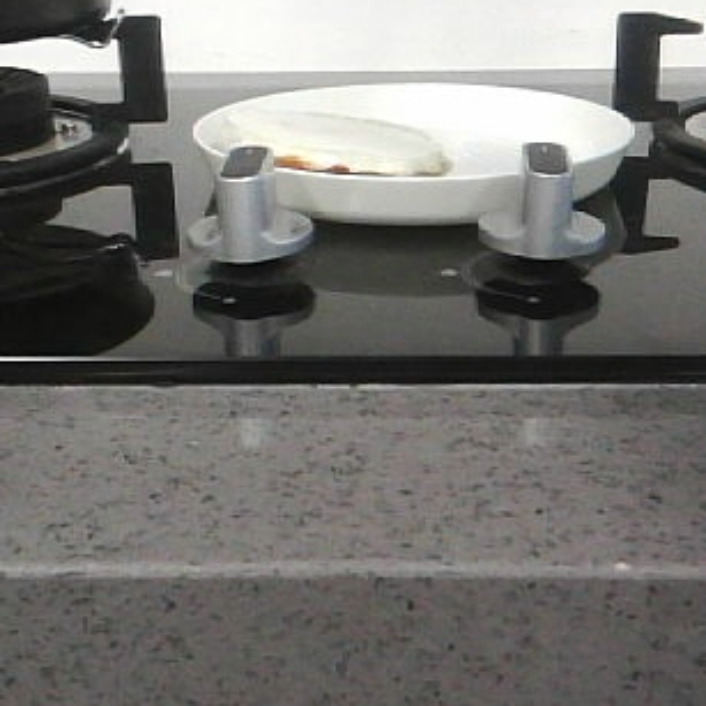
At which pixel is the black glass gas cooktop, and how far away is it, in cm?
(387, 288), 41.1 cm
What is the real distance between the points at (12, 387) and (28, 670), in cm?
9.5
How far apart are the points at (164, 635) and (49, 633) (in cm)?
2.4
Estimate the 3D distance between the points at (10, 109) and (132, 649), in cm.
33.0
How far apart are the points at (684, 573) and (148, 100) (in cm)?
38.7
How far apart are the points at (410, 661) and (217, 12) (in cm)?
62.7
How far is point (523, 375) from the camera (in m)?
0.310
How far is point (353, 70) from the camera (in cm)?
78.6
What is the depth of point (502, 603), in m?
0.234
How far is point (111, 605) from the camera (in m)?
0.235
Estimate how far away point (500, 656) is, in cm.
23.9
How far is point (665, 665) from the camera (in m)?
0.239
